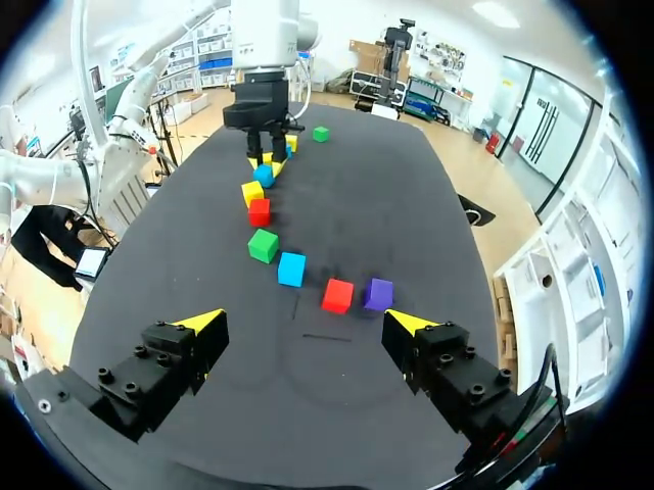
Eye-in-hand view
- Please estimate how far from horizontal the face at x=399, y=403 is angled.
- approx. 0 degrees
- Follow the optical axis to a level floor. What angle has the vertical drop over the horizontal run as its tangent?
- approx. 53 degrees
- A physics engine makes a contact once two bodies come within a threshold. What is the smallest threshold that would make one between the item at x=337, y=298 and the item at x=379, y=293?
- approx. 19 millimeters
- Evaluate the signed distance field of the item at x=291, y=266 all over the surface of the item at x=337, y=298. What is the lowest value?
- approx. 30 millimeters
